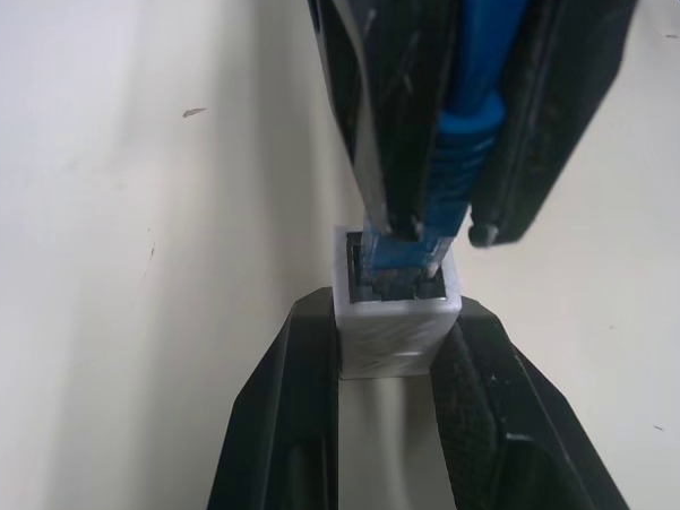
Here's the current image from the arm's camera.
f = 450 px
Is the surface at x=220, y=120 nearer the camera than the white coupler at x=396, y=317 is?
no
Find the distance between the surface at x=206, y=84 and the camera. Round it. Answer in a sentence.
In camera coordinates, the surface at x=206, y=84 has a depth of 14 centimeters.
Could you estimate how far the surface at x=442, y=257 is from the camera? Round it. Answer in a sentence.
The range from the camera to the surface at x=442, y=257 is 7 centimeters.
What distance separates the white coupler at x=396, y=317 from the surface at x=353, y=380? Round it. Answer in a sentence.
Measured in 3D, the distance from the white coupler at x=396, y=317 to the surface at x=353, y=380 is 3 centimeters.
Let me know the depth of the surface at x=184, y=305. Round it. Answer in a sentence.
Looking through the camera, the surface at x=184, y=305 is about 10 centimeters away.
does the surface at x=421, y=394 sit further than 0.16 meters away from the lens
no
